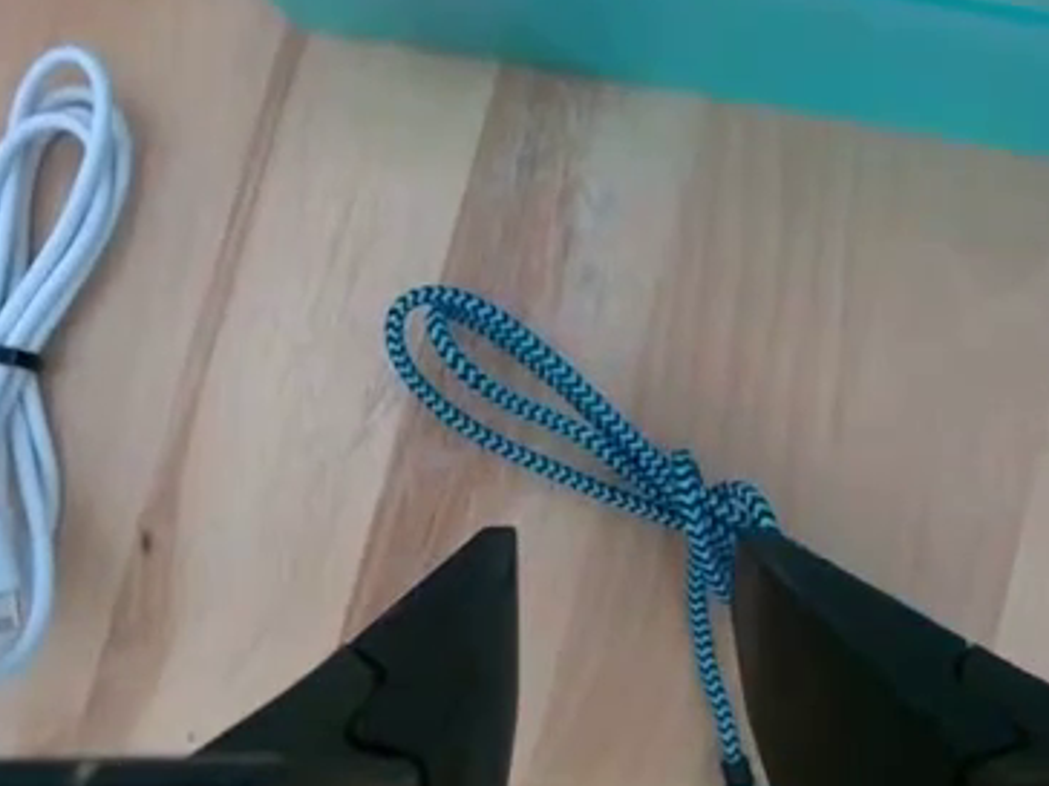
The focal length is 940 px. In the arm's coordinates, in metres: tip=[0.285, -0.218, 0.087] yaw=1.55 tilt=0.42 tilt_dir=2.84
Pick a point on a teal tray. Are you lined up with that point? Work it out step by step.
Teal tray: pixel (903, 24)
Where the gripper would land: (533, 506)
Error right in the image ≈ 0.054 m
Error up in the image ≈ 0.081 m
Image right, in the arm's axes = (cos(yaw), sin(yaw)) = (cos(1.55), sin(1.55)) = (0.021, 1.000)
Image up, in the arm's axes = (-sin(yaw), cos(yaw)) = (-1.000, 0.021)
Move = error right × image right + error up × image up = 0.054 × (0.021, 1.000) + 0.081 × (-1.000, 0.021) = (-0.080, 0.056) m
Goal = tip + move = (0.285, -0.218) + (-0.080, 0.056) = (0.205, -0.162) m
Length of the move = √((-0.080)² + 0.056²) = 0.098 m
Lined up (within 0.02 m)? 0.098 ≥ 0.02, so no
